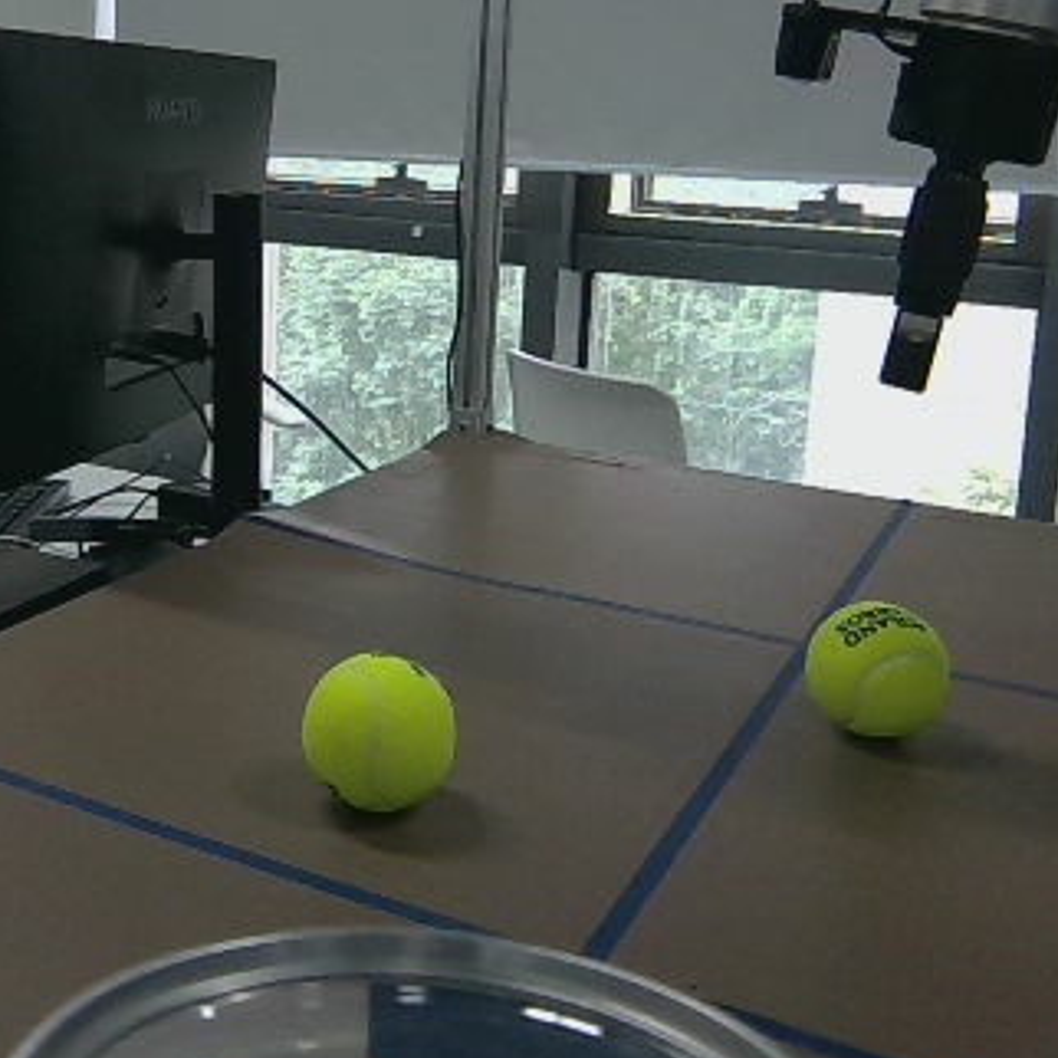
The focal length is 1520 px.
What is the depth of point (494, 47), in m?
1.361
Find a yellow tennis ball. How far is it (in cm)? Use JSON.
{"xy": [875, 655], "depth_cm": 75.2}
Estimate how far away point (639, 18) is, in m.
2.512
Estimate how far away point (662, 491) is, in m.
1.243
